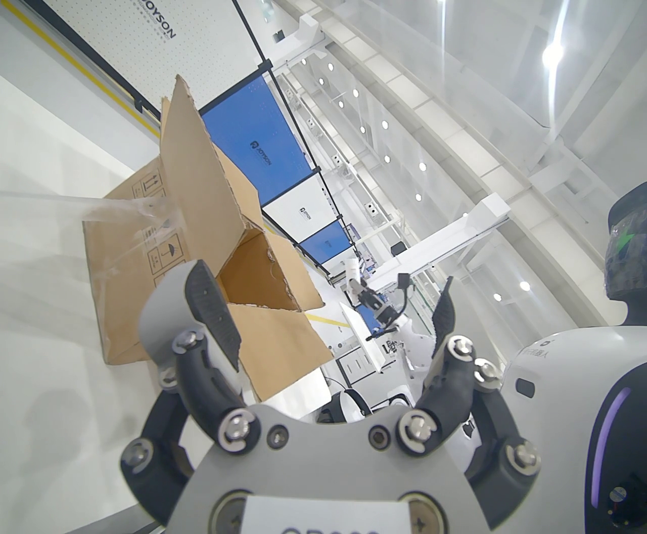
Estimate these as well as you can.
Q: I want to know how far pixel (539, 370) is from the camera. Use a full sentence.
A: In this image, the depth of pixel (539, 370) is roughly 0.35 meters.
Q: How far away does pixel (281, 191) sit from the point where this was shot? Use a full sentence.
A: From the look of it, pixel (281, 191) is 3.58 meters from the camera.
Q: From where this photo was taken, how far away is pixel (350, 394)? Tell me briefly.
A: The distance from the camera to pixel (350, 394) is 2.17 meters.
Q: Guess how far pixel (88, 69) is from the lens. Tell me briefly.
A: Pixel (88, 69) has a depth from the camera of 1.55 meters.
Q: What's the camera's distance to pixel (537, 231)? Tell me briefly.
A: The camera sees pixel (537, 231) at a depth of 4.07 meters.
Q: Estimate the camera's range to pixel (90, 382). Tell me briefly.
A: Pixel (90, 382) has a depth from the camera of 0.26 meters.
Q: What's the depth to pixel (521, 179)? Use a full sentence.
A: Relative to the camera, pixel (521, 179) sits at a depth of 4.39 meters.
